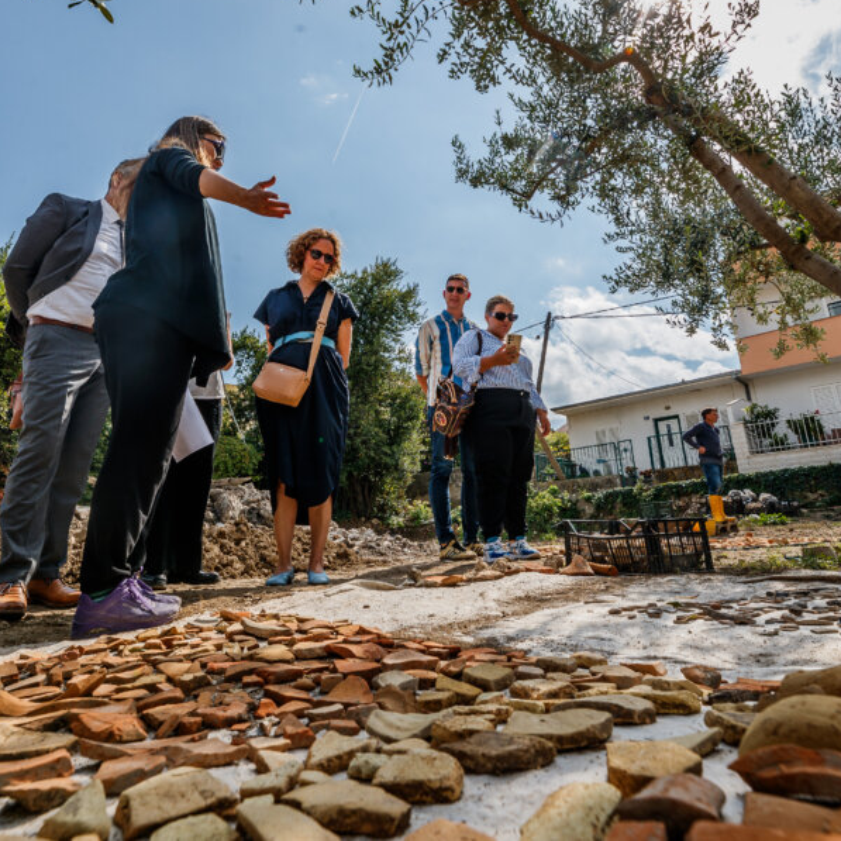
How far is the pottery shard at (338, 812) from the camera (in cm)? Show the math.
Endpoints: (283, 796), (410, 818)
Physical span ≈ 16.7 cm
Apparent span = sqrt((410 - 283)^2 + (818 - 796)^2) = 129 px
Focal length ≈ 670 px
Distance from the camera = focal length * physical span / apparent span = 670 * 16.7 / 129 = 86.7 cm
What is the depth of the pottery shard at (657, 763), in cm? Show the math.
Endpoints: (607, 769), (702, 765)
Physical span ≈ 12.7 cm
Apparent span = sqrt((702 - 607)^2 + (769 - 765)^2) = 95 px
Distance from the camera = focal length * physical span / apparent span = 670 * 12.7 / 95 = 89.6 cm
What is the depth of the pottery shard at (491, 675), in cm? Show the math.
Endpoints: (462, 669), (512, 682)
Physical span ≈ 11.3 cm
Apparent span = sqrt((512 - 462)^2 + (682 - 669)^2) = 52 px
Distance from the camera = focal length * physical span / apparent span = 670 * 11.3 / 52 = 145.6 cm
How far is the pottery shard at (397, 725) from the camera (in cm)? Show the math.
Endpoints: (364, 724), (430, 729)
Physical span ≈ 11.6 cm
Apparent span = sqrt((430 - 364)^2 + (729 - 724)^2) = 66 px
Distance from the camera = focal length * physical span / apparent span = 670 * 11.6 / 66 = 117.8 cm
